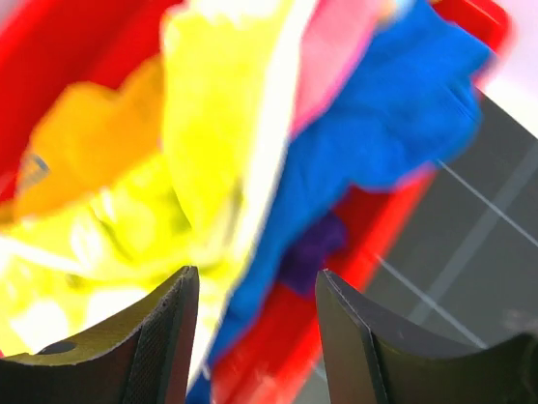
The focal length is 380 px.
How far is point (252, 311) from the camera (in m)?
0.27
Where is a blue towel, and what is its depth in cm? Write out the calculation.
Location: (405, 113)
Opposite edges: (209, 361), (465, 33)
Size in pixels = sqrt((465 - 209)^2 + (361 - 33)^2) = 416 px
True size: about 28.6 cm
Distance = focal length * true size / size in pixels = 380 * 28.6 / 416 = 26.1 cm
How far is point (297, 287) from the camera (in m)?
0.29
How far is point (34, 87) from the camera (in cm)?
27.2
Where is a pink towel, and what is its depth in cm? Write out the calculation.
Location: (340, 28)
Opposite edges: (301, 49), (351, 73)
Size in pixels = sqrt((351 - 301)^2 + (73 - 49)^2) = 55 px
True size: about 3.2 cm
Distance = focal length * true size / size in pixels = 380 * 3.2 / 55 = 22.1 cm
